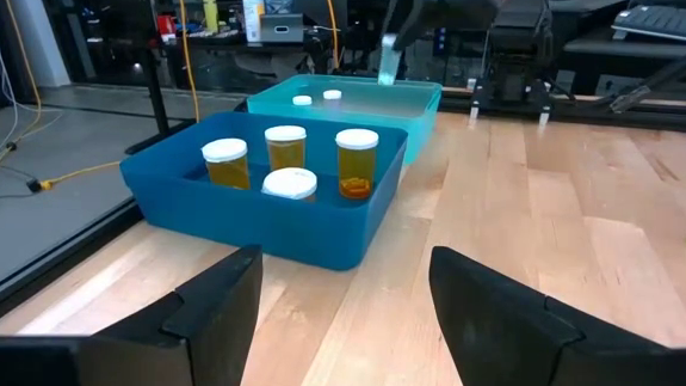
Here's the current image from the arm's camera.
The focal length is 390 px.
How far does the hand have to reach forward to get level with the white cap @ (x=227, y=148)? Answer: ~29.2 centimeters
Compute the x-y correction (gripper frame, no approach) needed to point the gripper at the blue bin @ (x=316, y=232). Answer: Left 0.8 centimeters; down 7.5 centimeters
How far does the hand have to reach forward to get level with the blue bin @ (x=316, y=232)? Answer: ~18.6 centimeters
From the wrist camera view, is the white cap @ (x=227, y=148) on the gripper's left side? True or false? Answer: True
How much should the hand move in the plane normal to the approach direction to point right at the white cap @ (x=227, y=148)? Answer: Left 9.9 centimeters; down 3.1 centimeters
